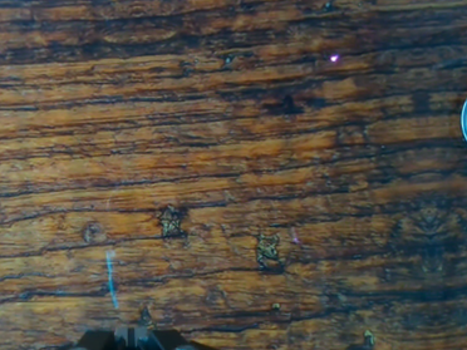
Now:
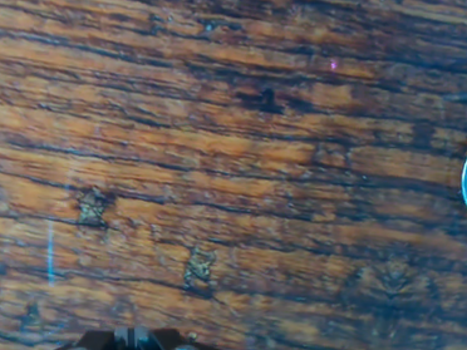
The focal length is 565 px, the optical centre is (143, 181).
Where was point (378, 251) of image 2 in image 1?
[410, 203]
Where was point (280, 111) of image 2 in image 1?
[301, 110]
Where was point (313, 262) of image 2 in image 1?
[359, 224]
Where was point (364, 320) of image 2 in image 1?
[414, 261]
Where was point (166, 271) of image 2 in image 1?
[242, 259]
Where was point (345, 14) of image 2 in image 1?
[333, 23]
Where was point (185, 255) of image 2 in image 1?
[253, 242]
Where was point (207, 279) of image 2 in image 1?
[277, 257]
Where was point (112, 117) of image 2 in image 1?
[169, 147]
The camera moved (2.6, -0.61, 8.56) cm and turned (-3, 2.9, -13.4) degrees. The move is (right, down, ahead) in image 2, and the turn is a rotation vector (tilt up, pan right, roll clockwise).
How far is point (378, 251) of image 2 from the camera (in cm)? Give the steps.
In image 1: (410, 203)
Lens distortion: small
With the camera's turn undone = (410, 203) rotated by (3, -2.9, 13.4) degrees = (367, 230)
Parallax in y = 230 - 251 = -21 px
Pixels from centre = 230 - 181 = 49 px
Depth = (focal length * move down - pixels from centre * move ahead) / parallax = (565 * (-0.61) - 49 * 8.56) / (-21) = (-344.65 - 419.44) / (-21) = -764.09 / (-21) = 36.4 cm
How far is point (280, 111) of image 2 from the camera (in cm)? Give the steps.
In image 1: (301, 110)
Lens distortion: small
With the camera's turn undone = (301, 110) rotated by (3, -2.9, 13.4) degrees = (287, 116)
Parallax in x = 287 - 280 = 7 px, too small to triangulate
Depth by eye ≈ 35.1 cm
